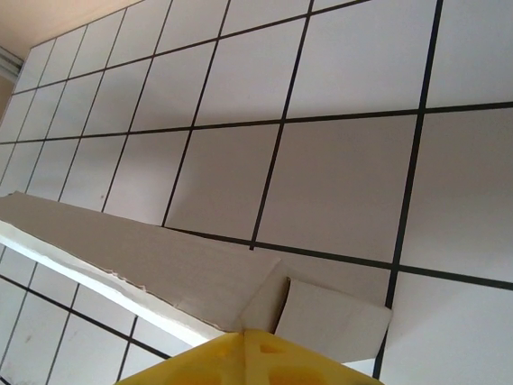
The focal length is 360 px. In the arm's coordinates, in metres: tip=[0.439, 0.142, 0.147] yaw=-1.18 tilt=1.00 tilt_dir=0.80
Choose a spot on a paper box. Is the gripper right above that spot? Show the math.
Paper box: at (198, 288)
Spot straight below the gripper: (360, 362)
Gap right in the picture ~ -0.020 m
Gap up in the picture ~ 0.020 m
Picture right, in the arm's axes = (cos(yaw), sin(yaw)) = (cos(-1.18), sin(-1.18)) = (0.381, -0.925)
Picture up, in the arm's axes = (-sin(yaw), cos(yaw)) = (0.925, 0.381)
Move = gap right * picture right + gap up * picture up = -0.020 * (0.381, -0.925) + 0.020 * (0.925, 0.381) = (0.011, 0.026) m
Target = tip + move = (0.439, 0.142) + (0.011, 0.026) = (0.450, 0.168) m
Distance to move = sqrt(0.011**2 + 0.026**2) = 0.028 m
Lined up (within 0.02 m)? 0.028 >= 0.02, so no
